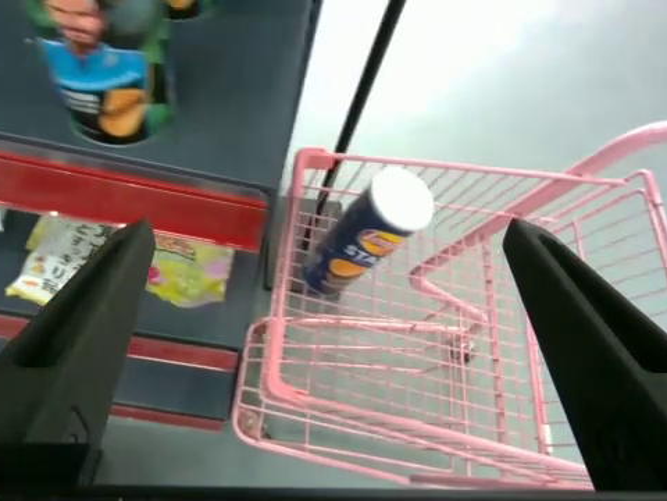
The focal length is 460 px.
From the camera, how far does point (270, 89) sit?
32.1cm

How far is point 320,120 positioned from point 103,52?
1.373m

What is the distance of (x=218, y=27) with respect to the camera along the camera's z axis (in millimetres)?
335

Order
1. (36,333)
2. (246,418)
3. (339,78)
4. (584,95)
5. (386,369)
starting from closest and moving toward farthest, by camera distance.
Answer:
(36,333) < (246,418) < (386,369) < (339,78) < (584,95)

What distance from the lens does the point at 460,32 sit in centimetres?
196.1

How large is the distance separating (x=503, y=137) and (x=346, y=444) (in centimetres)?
126.9

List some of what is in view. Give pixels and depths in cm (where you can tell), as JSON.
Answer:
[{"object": "pink wire cart", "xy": [627, 176]}, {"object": "blue chip can", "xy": [366, 233], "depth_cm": 48.4}]

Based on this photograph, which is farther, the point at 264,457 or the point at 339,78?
the point at 339,78

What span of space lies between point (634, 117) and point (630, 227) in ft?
1.995

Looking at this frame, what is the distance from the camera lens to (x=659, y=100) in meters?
2.108

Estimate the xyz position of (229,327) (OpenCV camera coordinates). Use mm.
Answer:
(-154, 115, 663)

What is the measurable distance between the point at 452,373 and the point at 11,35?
3.955 feet

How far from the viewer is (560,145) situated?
1843 mm

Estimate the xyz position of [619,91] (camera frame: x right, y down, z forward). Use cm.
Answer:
(119.5, -67.1, 206.6)

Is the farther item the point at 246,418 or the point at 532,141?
the point at 532,141

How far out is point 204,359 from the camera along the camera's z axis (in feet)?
2.174

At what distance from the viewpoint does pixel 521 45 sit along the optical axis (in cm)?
203.4

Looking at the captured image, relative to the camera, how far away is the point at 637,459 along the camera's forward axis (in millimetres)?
82
